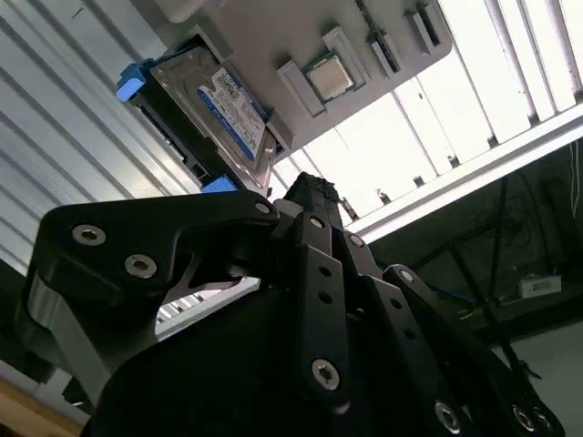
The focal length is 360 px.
<question>Please estimate how far point [177, 64] lies from point [469, 88]. In centimeters, please. Format: JSON</question>
<answer>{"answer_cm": 26.4}</answer>
<question>depth from camera for point [469, 88]
In centimeters, please. Format: JSON</question>
<answer>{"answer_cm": 33.4}</answer>
<question>From this vantage point, how far off is point [119, 49] in centimeters? Format: JSON</question>
<answer>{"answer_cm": 33.0}</answer>
<question>How much more remote from the camera is point [480, 252] than point [401, 65] in centimeters? Format: JSON</question>
<answer>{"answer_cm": 111.0}</answer>
<question>How much distance separates the camera from point [177, 64] in centimeters? Format: JSON</question>
<answer>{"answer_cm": 22.1}</answer>
